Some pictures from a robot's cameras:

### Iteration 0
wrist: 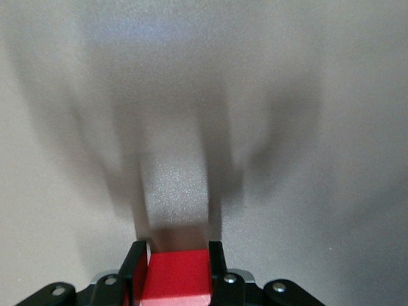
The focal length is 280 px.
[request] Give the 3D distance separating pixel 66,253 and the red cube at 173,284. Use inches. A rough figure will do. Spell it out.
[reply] three inches

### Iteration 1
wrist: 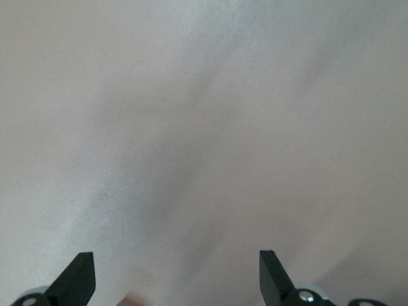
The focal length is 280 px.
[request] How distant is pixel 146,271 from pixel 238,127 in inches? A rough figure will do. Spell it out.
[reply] eight inches
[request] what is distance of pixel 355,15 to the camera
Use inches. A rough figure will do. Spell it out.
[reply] ten inches
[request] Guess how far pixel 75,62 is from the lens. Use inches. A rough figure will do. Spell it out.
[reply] ten inches
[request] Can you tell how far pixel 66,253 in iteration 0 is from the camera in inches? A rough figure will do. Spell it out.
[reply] six inches
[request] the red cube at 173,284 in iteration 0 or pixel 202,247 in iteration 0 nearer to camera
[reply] the red cube at 173,284 in iteration 0

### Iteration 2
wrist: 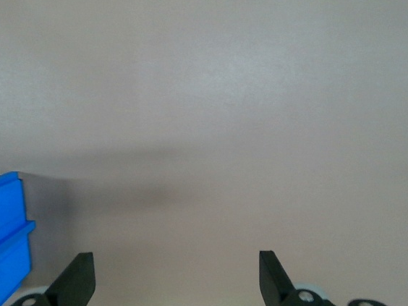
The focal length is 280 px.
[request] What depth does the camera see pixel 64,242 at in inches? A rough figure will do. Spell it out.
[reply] twenty-five inches
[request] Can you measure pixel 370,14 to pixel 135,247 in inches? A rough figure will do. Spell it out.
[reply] twenty-eight inches
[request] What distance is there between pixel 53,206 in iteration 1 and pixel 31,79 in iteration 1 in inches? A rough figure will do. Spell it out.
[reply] five inches
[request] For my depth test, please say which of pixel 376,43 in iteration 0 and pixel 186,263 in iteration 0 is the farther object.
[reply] pixel 186,263 in iteration 0
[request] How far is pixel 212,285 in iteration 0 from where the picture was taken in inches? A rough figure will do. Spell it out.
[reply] five inches
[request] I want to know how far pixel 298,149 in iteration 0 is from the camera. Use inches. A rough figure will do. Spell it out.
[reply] six inches
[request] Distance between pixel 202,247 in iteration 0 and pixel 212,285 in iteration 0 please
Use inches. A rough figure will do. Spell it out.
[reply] two inches
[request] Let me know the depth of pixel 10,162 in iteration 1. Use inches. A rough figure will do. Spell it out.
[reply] eleven inches
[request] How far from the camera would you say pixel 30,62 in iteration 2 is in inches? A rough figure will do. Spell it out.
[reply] twenty-two inches
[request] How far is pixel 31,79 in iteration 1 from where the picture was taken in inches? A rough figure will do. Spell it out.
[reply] ten inches
